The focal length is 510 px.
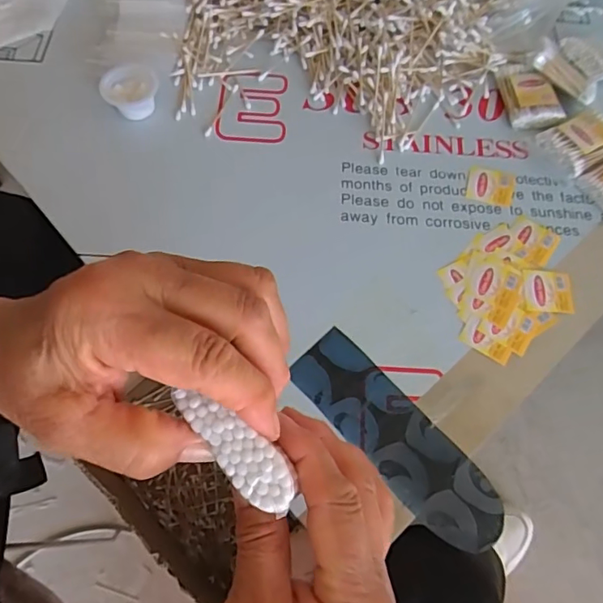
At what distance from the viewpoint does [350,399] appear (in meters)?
0.407

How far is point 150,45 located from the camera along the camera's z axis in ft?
1.742

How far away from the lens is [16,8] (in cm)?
54.7

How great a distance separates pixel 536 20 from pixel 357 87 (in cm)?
21.1

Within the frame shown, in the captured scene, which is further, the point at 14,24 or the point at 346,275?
the point at 14,24

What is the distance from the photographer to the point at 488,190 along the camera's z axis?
489mm

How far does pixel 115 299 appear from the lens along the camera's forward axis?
0.165m

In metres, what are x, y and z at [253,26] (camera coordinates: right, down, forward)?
(-0.052, -0.296, 0.549)

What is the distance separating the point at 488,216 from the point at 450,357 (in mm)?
147

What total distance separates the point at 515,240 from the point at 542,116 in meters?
0.144

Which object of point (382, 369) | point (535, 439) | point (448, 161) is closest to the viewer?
point (382, 369)

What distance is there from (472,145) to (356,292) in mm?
206

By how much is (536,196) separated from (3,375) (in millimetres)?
472

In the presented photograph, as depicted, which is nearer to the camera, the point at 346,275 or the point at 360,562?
the point at 360,562

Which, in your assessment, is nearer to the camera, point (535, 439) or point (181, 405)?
point (181, 405)

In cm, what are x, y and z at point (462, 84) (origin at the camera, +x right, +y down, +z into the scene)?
(16.9, -22.7, 53.4)

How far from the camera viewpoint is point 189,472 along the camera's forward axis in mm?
783

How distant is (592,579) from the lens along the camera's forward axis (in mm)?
770

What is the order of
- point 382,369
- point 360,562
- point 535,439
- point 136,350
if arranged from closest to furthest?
1. point 136,350
2. point 360,562
3. point 382,369
4. point 535,439

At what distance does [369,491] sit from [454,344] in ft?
0.773

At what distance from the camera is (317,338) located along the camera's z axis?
1.393ft

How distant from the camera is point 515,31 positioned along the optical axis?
0.549 metres

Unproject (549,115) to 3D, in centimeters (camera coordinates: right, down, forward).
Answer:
(24.8, -18.6, 51.1)
